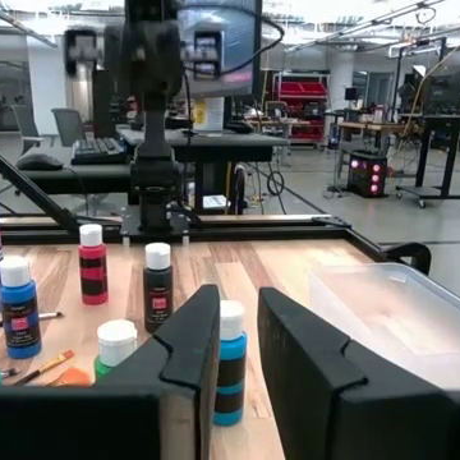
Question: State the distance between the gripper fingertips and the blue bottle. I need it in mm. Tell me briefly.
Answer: Around 225 mm to the blue bottle.

